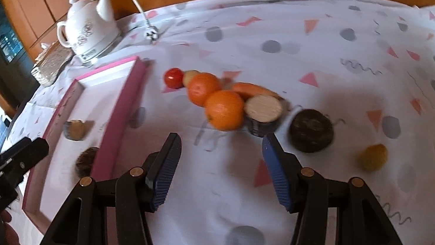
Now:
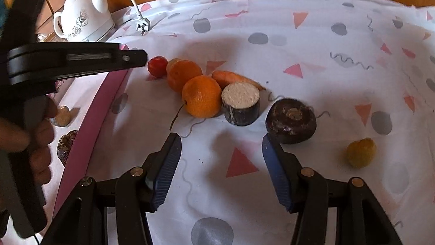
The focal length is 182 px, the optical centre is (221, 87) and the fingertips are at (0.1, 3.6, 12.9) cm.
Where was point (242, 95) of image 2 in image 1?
[266, 109]
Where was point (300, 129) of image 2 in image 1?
[319, 138]
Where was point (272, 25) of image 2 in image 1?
[283, 32]
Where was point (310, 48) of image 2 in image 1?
[321, 55]
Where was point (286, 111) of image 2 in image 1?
[307, 122]
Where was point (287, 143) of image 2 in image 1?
[309, 152]
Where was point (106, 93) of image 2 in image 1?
[122, 106]
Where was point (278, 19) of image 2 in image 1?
[289, 26]
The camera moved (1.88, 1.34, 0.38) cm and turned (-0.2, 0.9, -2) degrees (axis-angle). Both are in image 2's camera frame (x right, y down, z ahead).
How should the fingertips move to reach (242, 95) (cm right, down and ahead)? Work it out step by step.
Same point in image 1: (266, 109)
Lens distortion: small
With the camera's turn undone = (266, 109) rotated by (0.2, -0.9, 2) degrees = (262, 110)
Disparity in x = 262 - 242 = 20 px
Pixels from centre = 262 - 221 = 41 px
Depth = (focal length × move right - pixels from centre × move ahead) / disparity = (182 × 1.88 - 41 × 0.38) / 20 = (342.16 - 15.58) / 20 = 326.58 / 20 = 16.3 cm
Right of the camera = (x - centre x) × depth / focal length = (242 - 221) × 16.3 / 182 = 1.9 cm
Down from the camera = (y - centre y) × depth / focal length = (95 - 87) × 16.3 / 182 = 0.7 cm
From the fingertips = (right, down, depth) - fingertips = (1.9, 0.7, 16.3) - (0.1, 3.6, 12.9) = (1.8, -2.9, 3.4) cm
If I closed now, would that point be between the fingertips? no
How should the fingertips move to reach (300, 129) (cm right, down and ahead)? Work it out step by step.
Same point in image 1: (319, 138)
Lens distortion: too large to triangulate
Depth by eye ≈ 13.0 cm
Right of the camera ≈ 6.2 cm
Down from the camera ≈ 3.2 cm
From the fingertips = (right, down, depth) - fingertips = (6.2, 3.2, 13.0) - (0.1, 3.6, 12.9) = (6.1, -0.4, 0.1) cm
If I closed now, would that point be between the fingertips? no
